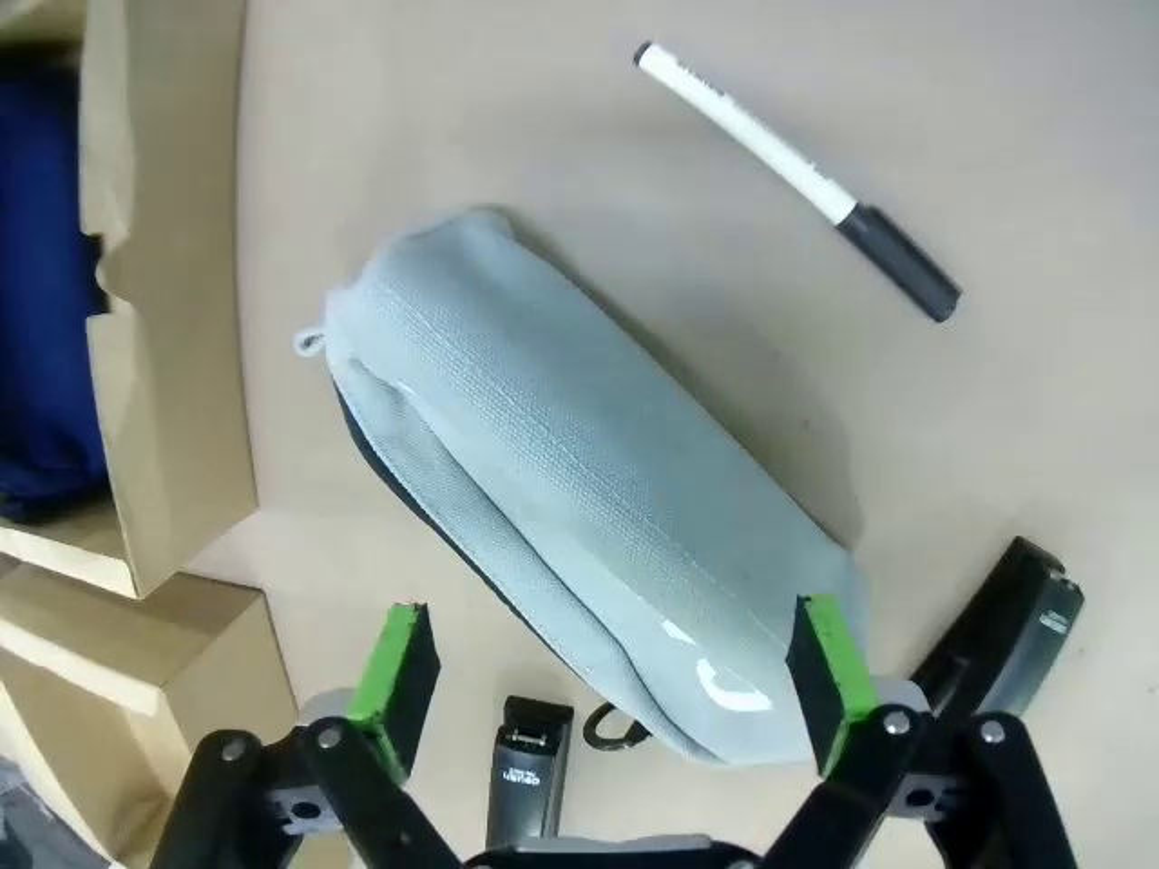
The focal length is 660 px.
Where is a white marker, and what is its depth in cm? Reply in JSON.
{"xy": [797, 181], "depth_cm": 19.9}
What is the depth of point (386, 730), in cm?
10.2
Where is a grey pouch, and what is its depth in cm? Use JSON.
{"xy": [580, 491], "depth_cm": 17.2}
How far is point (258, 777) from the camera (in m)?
0.086
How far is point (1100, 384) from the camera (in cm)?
20.3
